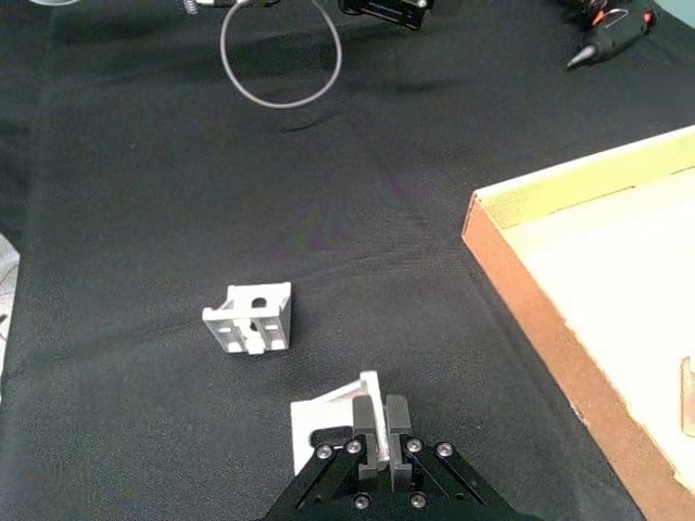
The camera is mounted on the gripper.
**Question:** Which is the closer of the two, the spot at (144, 309) or the spot at (429, 50)?
**Answer:** The spot at (144, 309)

**Question:** Which has the larger depth value, the spot at (74, 505) or the spot at (542, 149)?
**Answer:** The spot at (542, 149)

**Question:** I need to know which of the spot at (619, 483) and the spot at (572, 55) is farther from the camera.
**Answer:** The spot at (572, 55)

**Question:** Distance between the spot at (251, 170) and the spot at (429, 50) please
(in centimeters)
**Answer:** 21.4 cm

**Question:** Calculate the distance from the spot at (74, 505) to the spot at (542, 149). (in centimeters)
**Answer:** 35.4 cm

**Question:** How far away from the viewer does the spot at (251, 170) sit? (in centimeters)
**Answer:** 30.7 cm

**Question:** What's the spatial distance between the spot at (619, 483) and the spot at (572, 55)? (in centimeters)
**Answer:** 35.7 cm

